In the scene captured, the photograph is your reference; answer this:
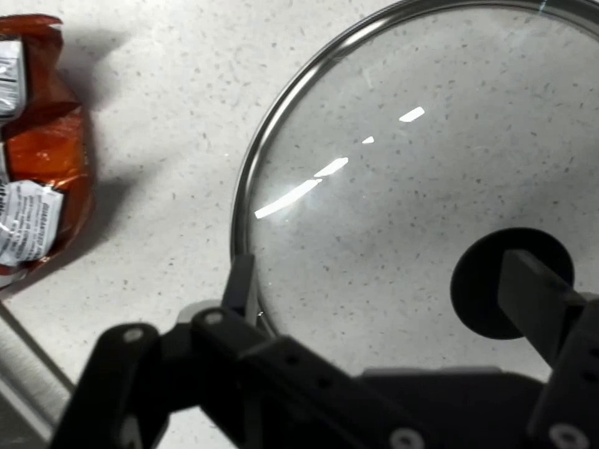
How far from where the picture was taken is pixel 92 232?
27.0 cm

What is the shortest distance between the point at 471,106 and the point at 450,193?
5.0 cm

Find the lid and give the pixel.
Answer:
[389,187]

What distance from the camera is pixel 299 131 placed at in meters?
0.256

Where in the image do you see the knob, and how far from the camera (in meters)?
(473, 293), 0.217 meters

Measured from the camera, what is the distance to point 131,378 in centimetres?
9.1

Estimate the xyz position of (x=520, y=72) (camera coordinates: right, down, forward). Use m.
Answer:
(0.121, -0.084, 0.250)

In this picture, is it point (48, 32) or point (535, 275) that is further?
point (48, 32)

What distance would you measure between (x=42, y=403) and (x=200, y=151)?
0.206m

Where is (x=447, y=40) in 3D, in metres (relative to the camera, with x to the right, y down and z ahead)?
(0.079, -0.098, 0.244)

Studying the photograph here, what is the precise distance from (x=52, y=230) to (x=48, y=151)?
41mm

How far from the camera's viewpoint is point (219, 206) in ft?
0.878

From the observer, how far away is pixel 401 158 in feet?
0.861

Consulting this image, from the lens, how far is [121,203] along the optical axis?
26.5 centimetres

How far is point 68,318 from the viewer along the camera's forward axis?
28.7 centimetres

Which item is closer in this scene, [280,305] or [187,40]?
[187,40]

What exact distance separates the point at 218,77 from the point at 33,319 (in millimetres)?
191

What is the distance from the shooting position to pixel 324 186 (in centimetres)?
26.6

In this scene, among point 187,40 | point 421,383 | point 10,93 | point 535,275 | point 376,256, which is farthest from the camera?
point 376,256
